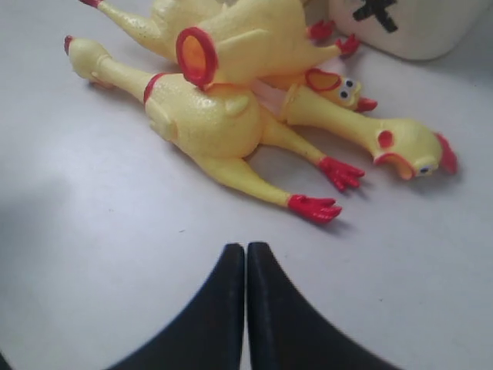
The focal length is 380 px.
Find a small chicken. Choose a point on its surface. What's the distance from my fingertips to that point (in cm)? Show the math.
Where the fingertips would meet: at (243, 269), depth ≈ 12.0 cm
Small chicken: at (218, 126), depth ≈ 32.8 cm
Forward = object depth − fingertip depth = 32.8 − 12.0 = 20.8 cm
Right of the fingertips ≈ -2.3 cm
Down from the fingertips ≈ -6.8 cm
Total distance = √(forward² + right² + down²) = √(20.8² + (-2.3)² + (-6.8)²) = 22.0 cm
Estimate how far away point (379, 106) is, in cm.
40.7
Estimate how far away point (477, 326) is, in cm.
28.4
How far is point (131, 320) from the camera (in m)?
0.315
